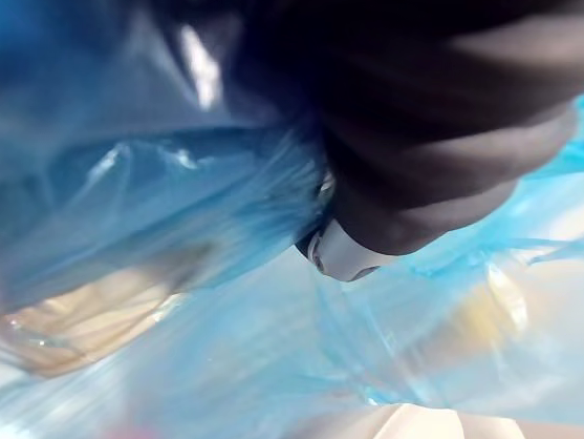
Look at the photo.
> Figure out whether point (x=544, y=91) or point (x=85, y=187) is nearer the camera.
Should be point (x=544, y=91).
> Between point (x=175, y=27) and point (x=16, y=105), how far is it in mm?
I get 31 mm.
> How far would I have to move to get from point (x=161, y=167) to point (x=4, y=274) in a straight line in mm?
Just about 46 mm.
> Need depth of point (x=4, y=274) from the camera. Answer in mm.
77 mm or so.
